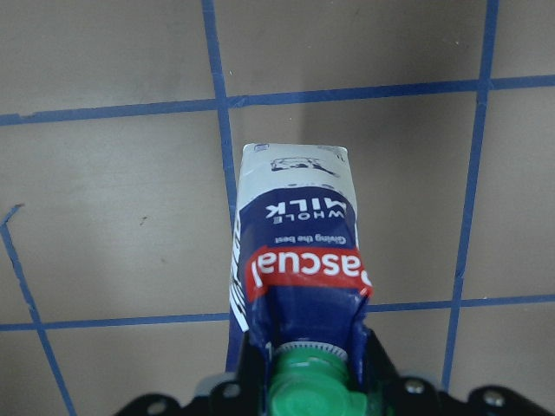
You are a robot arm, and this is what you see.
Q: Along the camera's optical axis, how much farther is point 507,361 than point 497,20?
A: 14.9 cm
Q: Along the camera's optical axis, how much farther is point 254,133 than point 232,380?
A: 26.5 cm
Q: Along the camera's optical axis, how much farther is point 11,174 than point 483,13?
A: 5.8 cm
